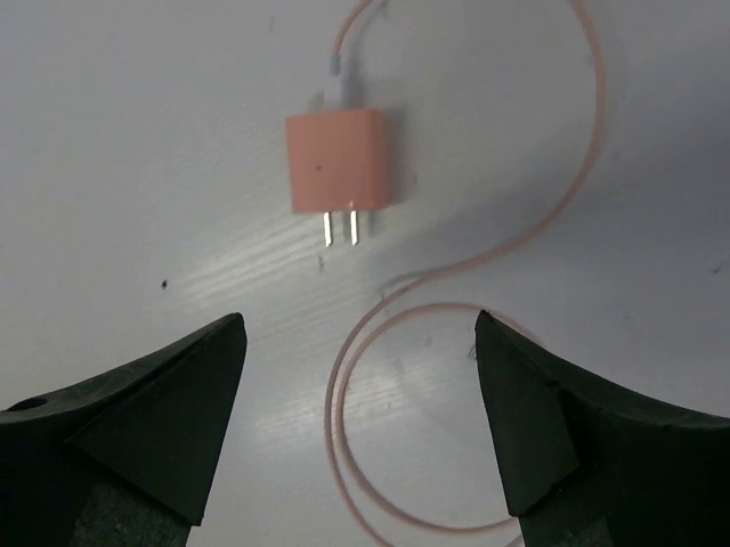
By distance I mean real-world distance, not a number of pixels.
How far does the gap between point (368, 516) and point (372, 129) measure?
20.4 centimetres

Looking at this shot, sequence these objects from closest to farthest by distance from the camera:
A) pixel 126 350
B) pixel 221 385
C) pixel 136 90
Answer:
1. pixel 221 385
2. pixel 136 90
3. pixel 126 350

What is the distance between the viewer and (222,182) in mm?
227

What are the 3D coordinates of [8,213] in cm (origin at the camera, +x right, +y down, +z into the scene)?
(-21.3, -3.3, 25.8)

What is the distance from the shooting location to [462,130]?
0.199m

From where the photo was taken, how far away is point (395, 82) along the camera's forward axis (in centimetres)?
20.1

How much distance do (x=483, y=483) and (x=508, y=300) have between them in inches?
3.85

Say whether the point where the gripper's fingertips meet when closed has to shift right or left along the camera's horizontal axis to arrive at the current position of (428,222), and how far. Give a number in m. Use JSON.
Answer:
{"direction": "right", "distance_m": 0.030}

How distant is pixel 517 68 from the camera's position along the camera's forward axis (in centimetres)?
19.0

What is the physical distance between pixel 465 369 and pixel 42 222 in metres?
0.249

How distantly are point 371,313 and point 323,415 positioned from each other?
64 mm

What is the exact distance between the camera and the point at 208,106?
22.1 cm

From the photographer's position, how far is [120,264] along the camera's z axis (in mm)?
249

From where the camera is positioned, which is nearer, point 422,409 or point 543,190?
point 543,190

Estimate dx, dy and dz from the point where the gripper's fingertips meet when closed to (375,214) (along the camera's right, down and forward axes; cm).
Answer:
(0.6, -4.5, 6.4)

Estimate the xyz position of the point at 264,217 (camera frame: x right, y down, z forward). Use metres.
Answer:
(-0.055, -0.027, 0.225)

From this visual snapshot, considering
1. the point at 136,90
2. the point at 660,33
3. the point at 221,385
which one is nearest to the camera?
the point at 221,385

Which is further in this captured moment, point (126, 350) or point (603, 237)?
point (126, 350)

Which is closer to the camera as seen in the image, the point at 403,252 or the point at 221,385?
the point at 221,385

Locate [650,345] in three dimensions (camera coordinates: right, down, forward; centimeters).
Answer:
(12.4, 3.4, 19.9)

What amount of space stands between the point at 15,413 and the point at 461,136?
0.593 feet

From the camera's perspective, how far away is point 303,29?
0.671ft

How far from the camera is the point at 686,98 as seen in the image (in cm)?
17.9

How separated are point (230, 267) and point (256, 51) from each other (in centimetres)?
10.6

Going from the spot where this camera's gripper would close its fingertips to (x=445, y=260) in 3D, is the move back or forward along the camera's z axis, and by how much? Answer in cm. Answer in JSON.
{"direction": "forward", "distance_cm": 6.2}

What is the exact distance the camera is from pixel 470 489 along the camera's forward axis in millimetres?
230

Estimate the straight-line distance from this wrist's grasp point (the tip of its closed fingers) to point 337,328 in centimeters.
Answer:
8.1
